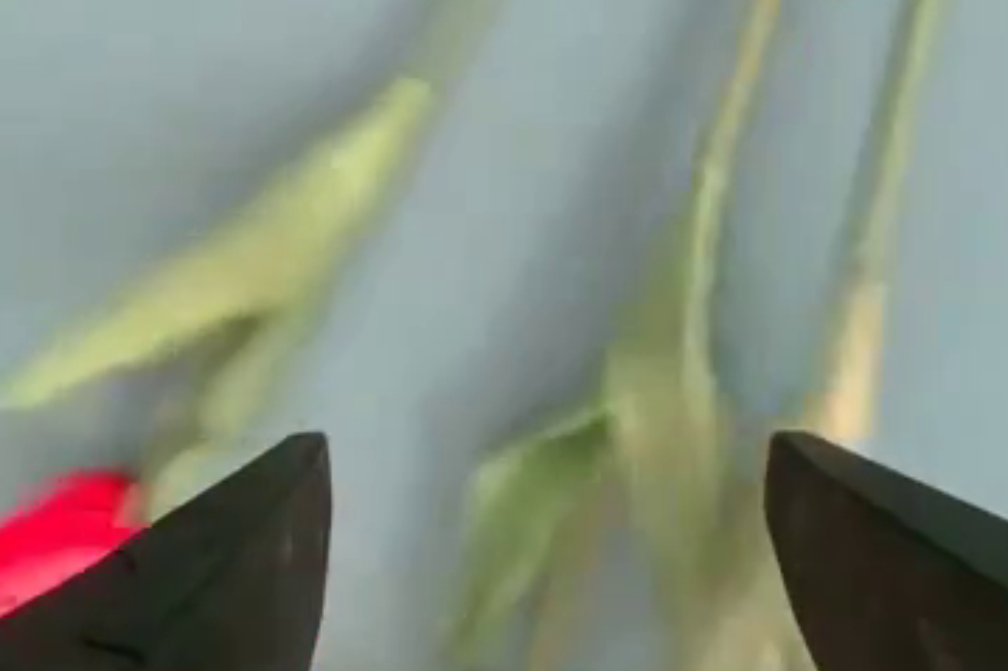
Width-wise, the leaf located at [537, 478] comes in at 2.0 cm.
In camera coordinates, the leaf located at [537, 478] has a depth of 17.3 cm.
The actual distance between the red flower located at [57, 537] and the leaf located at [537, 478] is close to 9.6 cm.
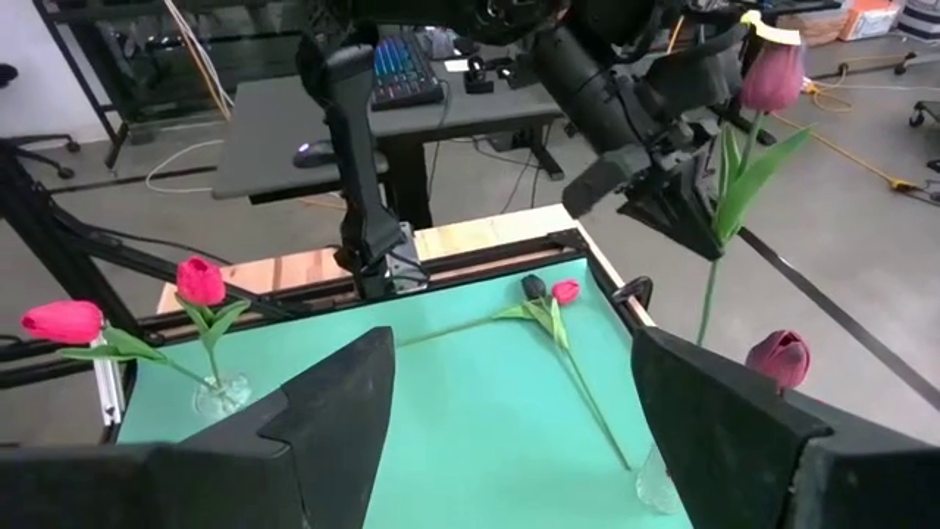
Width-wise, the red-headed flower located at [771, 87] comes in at 3.7 cm.
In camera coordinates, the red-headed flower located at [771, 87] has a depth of 30.9 cm.
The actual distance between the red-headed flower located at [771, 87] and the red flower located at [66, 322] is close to 52.8 cm.
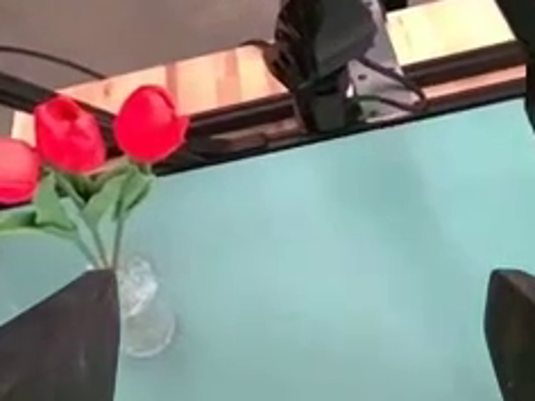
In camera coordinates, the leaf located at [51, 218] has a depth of 43.4 cm.
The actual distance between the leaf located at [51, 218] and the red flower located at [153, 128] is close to 11.0 cm.
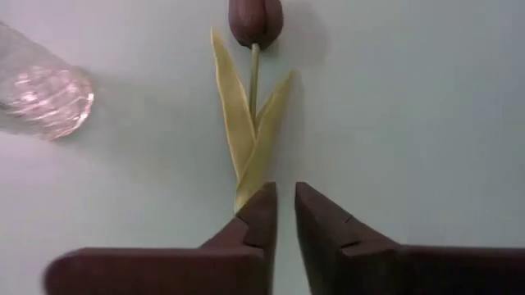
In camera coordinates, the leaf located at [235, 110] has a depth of 17.5 cm.
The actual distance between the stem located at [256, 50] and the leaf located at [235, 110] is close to 4.3 cm.
